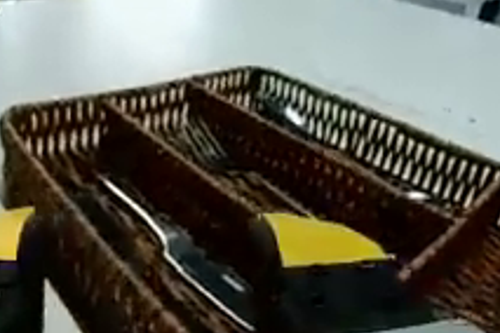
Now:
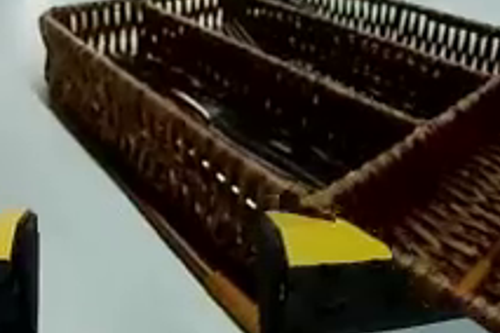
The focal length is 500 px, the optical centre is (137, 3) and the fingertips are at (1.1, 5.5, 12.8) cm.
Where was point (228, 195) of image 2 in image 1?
out of view
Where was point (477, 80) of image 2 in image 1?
[439, 225]
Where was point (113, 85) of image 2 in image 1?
[68, 224]
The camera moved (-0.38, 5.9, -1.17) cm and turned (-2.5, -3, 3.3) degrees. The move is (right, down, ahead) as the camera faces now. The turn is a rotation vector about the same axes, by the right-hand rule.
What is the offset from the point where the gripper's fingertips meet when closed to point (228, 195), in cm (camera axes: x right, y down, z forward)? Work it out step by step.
Same point in image 1: out of view, so can't triangulate
Estimated depth ≈ 16.7 cm
Right of the camera ≈ 3.3 cm
Down from the camera ≈ 6.9 cm
Offset = (right, down, depth) − fingertips = (3.3, 6.9, 16.7) − (1.1, 5.5, 12.8) = (2.2, 1.4, 3.9) cm
Would the fingertips close on that exact spot? no
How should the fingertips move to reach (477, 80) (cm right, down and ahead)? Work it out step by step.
Same point in image 1: (439, 225)
Lens distortion: too large to triangulate
Estimated depth ≈ 22.5 cm
Right of the camera ≈ 18.6 cm
Down from the camera ≈ 4.2 cm
Offset = (right, down, depth) − fingertips = (18.6, 4.2, 22.5) − (1.1, 5.5, 12.8) = (17.5, -1.3, 9.7) cm
Would the fingertips close on that exact spot? no
